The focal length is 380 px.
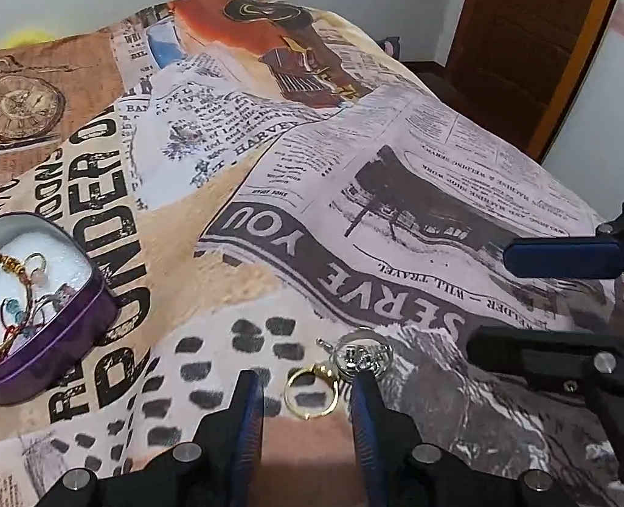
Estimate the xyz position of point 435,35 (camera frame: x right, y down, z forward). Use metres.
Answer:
(0.719, -1.304, 1.854)

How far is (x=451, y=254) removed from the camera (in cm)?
17.6

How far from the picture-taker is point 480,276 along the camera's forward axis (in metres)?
0.166

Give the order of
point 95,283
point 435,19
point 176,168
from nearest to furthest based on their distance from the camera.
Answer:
point 95,283
point 176,168
point 435,19

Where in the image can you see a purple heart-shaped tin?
[28,302]

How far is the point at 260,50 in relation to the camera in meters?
0.490

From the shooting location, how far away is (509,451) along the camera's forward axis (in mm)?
99

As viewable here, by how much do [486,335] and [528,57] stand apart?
197.6 centimetres

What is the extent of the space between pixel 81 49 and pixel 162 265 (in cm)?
57.5

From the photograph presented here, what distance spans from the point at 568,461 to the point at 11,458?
0.232m

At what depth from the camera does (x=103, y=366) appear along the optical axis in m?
0.153

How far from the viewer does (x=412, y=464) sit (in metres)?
0.070

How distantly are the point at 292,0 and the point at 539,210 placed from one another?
4.921 ft

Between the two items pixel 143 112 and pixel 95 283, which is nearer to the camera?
pixel 95 283

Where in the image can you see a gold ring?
(311, 387)

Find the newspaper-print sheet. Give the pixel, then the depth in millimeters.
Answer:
[430,189], 239 millimeters

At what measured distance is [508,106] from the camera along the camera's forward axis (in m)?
1.679

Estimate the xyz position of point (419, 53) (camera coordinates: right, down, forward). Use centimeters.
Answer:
(62.5, -119.1, 191.2)

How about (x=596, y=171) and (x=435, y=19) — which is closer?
(x=596, y=171)

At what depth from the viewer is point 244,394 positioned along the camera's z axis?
3.96 inches
